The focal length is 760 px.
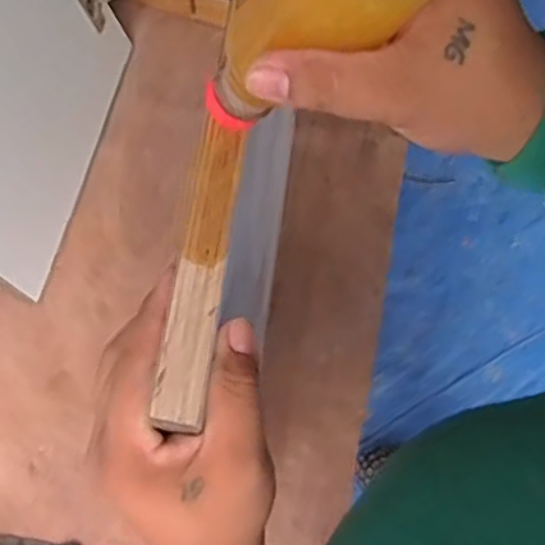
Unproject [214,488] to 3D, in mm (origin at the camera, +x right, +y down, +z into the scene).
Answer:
(-25, 90, 326)

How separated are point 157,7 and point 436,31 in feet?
2.35

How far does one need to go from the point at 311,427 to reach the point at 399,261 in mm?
733

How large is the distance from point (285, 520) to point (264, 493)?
1.427 ft

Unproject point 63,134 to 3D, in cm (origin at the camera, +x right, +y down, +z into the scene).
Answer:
(-22.7, -15.0, 81.2)

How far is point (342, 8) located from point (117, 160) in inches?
25.43

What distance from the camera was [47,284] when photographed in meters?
0.80

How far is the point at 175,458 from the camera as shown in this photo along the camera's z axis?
324mm

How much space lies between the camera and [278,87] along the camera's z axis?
0.29 meters

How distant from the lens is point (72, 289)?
31.84 inches

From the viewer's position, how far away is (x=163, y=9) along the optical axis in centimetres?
92.4

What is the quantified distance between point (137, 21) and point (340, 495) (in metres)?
0.60

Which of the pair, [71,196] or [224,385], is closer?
[224,385]

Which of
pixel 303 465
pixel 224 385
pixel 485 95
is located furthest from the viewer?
pixel 303 465

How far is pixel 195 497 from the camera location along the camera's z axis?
32.5 centimetres

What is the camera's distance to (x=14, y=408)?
77.8 cm

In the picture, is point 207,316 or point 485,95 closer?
point 485,95

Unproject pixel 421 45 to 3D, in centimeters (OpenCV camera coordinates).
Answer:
(5.6, -8.5, 27.9)

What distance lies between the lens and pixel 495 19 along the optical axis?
0.28 metres

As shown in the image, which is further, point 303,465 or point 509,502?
point 303,465

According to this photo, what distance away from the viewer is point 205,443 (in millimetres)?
325

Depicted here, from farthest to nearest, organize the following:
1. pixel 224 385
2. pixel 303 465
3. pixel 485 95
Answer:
pixel 303 465
pixel 224 385
pixel 485 95

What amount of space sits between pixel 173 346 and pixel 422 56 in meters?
0.15
